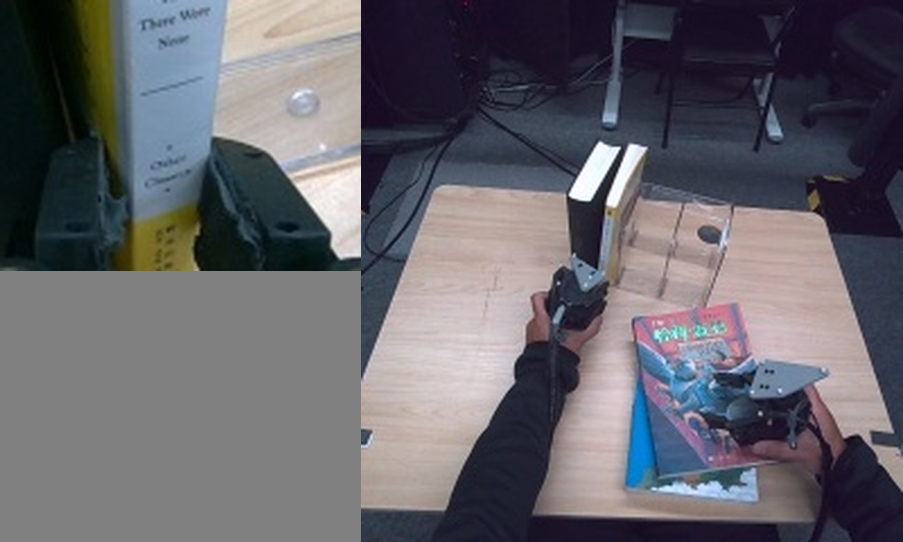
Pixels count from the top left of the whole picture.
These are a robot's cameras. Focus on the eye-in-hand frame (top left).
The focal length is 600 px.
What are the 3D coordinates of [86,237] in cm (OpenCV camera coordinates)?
(-1.2, 1.3, 7.3)

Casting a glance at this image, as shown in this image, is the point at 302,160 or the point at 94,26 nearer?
the point at 94,26

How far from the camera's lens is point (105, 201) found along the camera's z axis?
0.086 metres

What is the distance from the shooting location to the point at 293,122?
0.179 meters

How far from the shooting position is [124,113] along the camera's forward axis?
0.081m

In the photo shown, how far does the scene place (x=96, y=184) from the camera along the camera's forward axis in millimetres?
85

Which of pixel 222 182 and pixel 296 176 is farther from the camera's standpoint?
pixel 296 176

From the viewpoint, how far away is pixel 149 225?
3.80 inches

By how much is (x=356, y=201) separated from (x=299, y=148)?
2.2 cm

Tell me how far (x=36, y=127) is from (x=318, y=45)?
141 mm

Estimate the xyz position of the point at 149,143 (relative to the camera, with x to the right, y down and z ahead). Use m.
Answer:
(-0.005, 0.001, 0.085)

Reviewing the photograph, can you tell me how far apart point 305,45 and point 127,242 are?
0.411 feet

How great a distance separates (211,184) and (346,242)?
0.069 metres

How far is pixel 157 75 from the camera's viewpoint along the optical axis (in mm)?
78

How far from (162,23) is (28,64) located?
0.019 meters

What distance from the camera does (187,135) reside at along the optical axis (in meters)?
0.088

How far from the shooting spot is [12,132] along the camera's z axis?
0.273ft

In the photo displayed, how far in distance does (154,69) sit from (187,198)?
0.027m

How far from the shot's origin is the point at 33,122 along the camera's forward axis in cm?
8.2

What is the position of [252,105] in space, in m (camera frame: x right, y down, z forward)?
(0.021, -0.009, 0.184)
